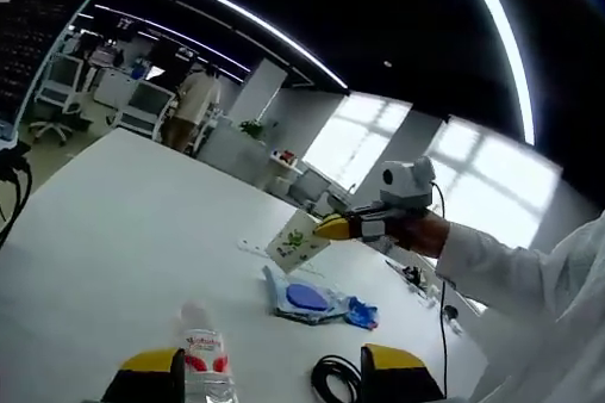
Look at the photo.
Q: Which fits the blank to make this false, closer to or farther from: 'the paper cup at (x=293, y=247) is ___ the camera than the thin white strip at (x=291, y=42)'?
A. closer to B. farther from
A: B. farther from
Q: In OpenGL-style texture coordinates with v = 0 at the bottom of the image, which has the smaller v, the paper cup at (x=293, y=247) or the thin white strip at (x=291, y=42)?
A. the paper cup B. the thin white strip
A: A. the paper cup
